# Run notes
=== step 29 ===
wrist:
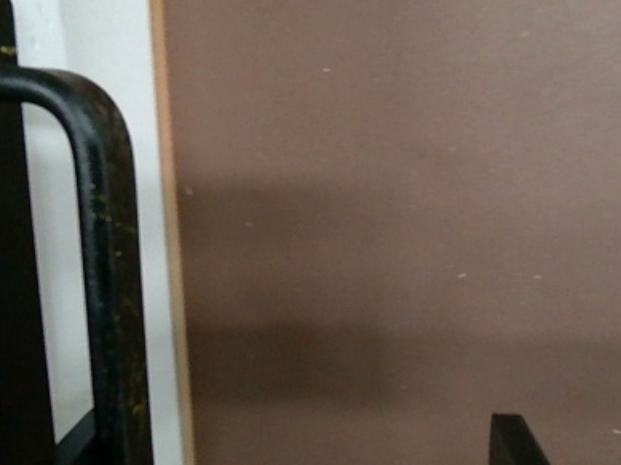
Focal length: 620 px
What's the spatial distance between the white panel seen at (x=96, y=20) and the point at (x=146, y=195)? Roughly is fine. 8 centimetres
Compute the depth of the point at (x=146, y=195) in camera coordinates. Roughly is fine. 27 centimetres
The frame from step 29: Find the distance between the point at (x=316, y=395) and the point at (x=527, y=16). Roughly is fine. 20 centimetres
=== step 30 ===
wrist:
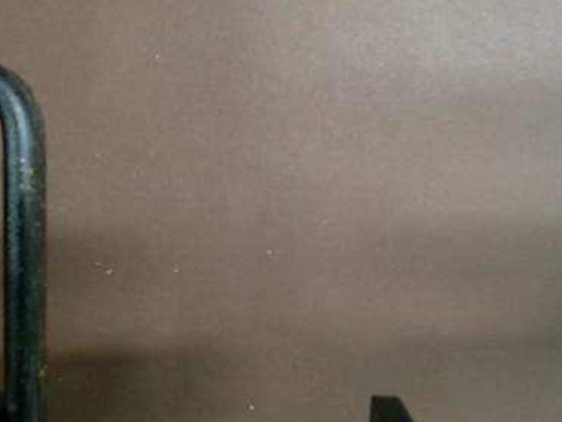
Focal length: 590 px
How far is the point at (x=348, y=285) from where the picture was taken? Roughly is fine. 30 centimetres
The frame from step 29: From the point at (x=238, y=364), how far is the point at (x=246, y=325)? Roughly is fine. 2 centimetres
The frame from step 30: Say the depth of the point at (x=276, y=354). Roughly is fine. 30 centimetres
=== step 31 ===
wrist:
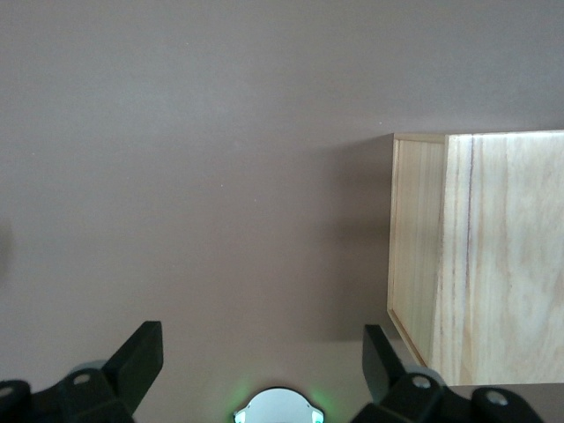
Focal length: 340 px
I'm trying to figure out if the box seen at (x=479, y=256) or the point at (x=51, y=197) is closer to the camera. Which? The box seen at (x=479, y=256)
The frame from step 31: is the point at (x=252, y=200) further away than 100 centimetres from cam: No
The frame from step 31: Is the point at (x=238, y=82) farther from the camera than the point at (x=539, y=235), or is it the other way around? The point at (x=238, y=82)
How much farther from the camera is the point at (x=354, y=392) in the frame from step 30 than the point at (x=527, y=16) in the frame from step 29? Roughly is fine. 6 centimetres
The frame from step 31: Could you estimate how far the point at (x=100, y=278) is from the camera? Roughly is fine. 66 centimetres
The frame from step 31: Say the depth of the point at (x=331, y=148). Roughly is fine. 60 centimetres
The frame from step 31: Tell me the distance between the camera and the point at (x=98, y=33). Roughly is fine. 56 centimetres
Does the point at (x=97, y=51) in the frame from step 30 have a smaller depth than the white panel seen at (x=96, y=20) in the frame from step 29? No
